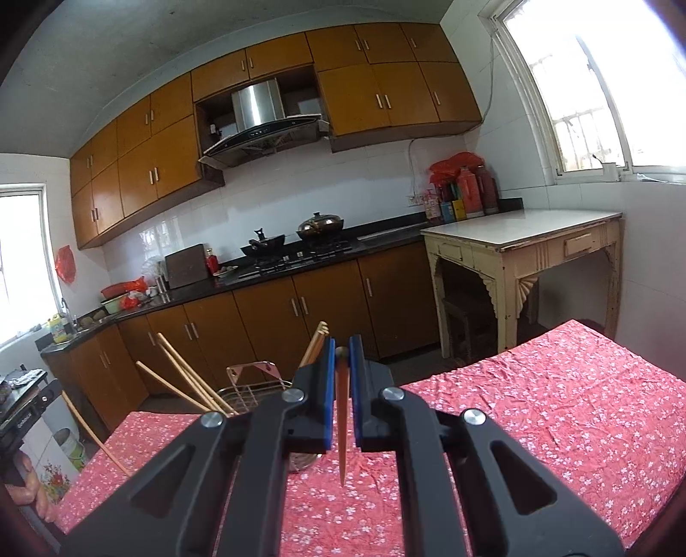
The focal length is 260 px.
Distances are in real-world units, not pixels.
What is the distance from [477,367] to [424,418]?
48.8 cm

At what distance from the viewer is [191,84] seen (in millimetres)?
1295

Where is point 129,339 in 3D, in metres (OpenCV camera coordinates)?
(-1.619, 0.462, 1.483)

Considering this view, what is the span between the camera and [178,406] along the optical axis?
57.43 inches

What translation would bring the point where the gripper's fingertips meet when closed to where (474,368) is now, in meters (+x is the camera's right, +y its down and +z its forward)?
(0.265, 0.142, 0.332)

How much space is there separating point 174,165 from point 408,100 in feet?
5.409

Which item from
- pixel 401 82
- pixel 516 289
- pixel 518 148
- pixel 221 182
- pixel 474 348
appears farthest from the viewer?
pixel 221 182

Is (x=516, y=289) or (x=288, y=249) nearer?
(x=516, y=289)

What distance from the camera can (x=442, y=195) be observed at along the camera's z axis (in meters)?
1.802

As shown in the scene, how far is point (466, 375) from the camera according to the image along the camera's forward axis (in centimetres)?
44.9

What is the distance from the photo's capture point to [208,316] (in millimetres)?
1466

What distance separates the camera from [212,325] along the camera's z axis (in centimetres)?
147.8

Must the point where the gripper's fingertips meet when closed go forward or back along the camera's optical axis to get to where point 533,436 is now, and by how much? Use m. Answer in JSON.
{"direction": "forward", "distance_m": 0.122}

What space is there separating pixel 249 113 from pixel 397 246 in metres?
1.319

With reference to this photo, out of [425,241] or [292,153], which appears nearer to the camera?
[425,241]

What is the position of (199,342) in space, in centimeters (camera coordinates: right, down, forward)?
(-92.9, 40.8, 149.8)

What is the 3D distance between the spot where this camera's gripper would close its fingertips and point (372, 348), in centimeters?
149.4

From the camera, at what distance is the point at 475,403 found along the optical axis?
14.49 inches

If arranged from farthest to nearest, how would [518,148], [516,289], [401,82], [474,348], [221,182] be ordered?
[221,182], [401,82], [518,148], [474,348], [516,289]

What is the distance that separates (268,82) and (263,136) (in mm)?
496

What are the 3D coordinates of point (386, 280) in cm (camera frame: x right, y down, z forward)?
(25.0, 0.8, 146.9)

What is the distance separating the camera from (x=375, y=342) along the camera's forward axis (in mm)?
1554

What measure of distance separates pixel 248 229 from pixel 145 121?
129.3cm

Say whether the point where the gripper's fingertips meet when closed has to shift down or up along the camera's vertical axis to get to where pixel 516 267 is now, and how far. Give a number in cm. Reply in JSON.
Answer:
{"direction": "up", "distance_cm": 7.1}

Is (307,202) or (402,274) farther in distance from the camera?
(307,202)

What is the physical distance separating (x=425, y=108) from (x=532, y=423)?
1.812 m

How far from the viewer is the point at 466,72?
4.414ft
